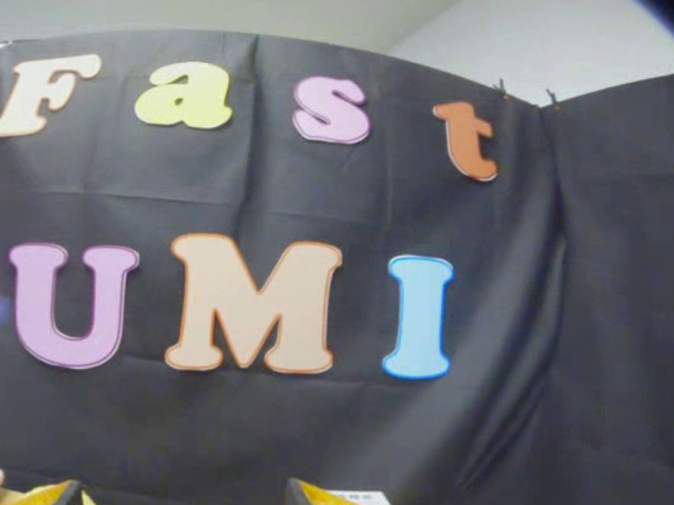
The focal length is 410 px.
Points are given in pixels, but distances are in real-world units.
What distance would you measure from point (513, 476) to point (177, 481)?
0.825m

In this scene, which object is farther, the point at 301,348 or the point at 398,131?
the point at 398,131

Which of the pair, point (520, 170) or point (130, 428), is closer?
point (130, 428)

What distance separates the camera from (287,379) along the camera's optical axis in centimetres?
83.9

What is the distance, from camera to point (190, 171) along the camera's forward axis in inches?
36.06

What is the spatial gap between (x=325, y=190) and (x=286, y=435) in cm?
63.8

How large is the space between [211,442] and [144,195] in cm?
66.2

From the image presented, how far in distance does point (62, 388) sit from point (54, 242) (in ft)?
1.297

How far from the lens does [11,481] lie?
57.6cm

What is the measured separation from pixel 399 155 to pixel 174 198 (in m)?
0.566

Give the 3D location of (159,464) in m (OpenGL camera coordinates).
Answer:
(-0.361, -0.523, -0.718)

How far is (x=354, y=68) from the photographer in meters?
1.107

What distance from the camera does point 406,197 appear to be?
3.291ft

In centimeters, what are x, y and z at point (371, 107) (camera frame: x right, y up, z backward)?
(11.9, 44.7, -106.5)

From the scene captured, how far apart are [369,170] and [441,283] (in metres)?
0.346

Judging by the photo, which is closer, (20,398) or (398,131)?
(20,398)

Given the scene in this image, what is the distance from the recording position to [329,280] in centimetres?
91.3

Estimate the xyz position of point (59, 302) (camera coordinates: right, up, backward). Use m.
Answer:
(-0.605, -0.110, -0.758)

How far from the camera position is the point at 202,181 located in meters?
0.914

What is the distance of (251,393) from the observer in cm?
81.2

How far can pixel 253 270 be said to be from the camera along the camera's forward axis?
883mm
